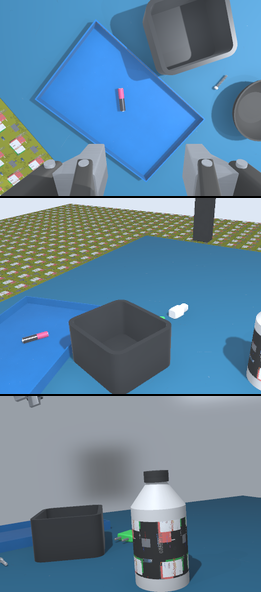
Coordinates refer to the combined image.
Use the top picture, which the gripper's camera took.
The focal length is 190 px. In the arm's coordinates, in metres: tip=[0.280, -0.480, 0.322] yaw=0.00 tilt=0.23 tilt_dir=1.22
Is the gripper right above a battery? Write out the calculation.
Battery: at (121, 99)
Going straight down, the gripper lands at: (133, 98)
Offset right in the picture ≈ -0.023 m
Offset up in the picture ≈ -0.001 m
Picture right, in the arm's axes = (cos(yaw), sin(yaw)) = (cos(0.00), sin(0.00)) = (1.000, 0.000)
Picture up, in the arm's axes = (-sin(yaw), cos(yaw)) = (0.000, 1.000)
Move = offset right * picture right + offset up * picture up = -0.023 * (1.000, 0.000) + (-0.001) * (0.000, 1.000) = (-0.023, -0.001) m
Target = tip + move = (0.280, -0.480) + (-0.023, -0.001) = (0.257, -0.481) m
Length of the move = sqrt((-0.023)^2 + (-0.001)^2) = 0.023 m
Lined up (within 0.02 m)? 0.023 >= 0.02, so no
